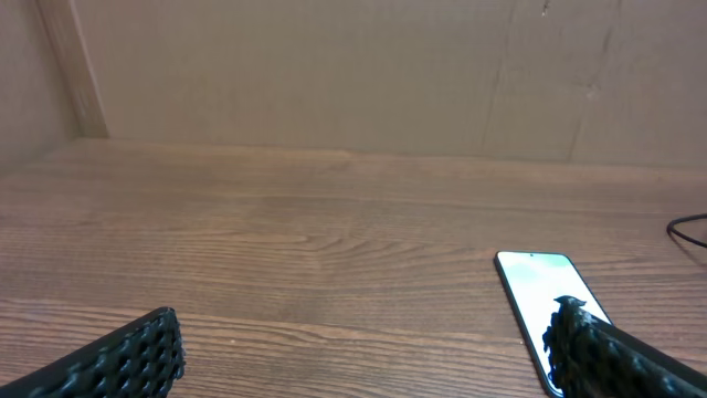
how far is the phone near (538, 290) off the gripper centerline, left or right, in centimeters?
16.7 cm right
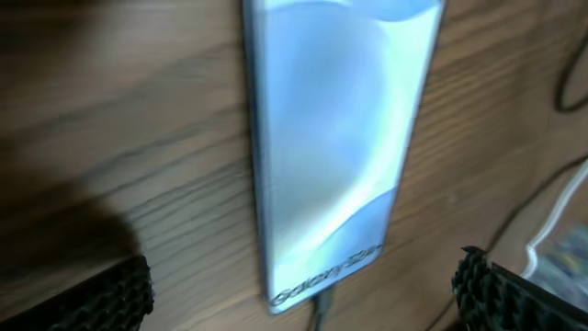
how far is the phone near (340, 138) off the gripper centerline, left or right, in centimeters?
1.8 cm right
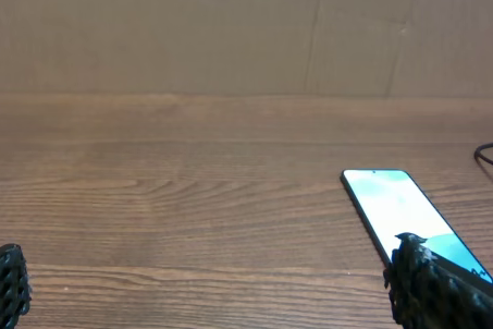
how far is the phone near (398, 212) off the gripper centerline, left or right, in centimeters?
19.8 cm right
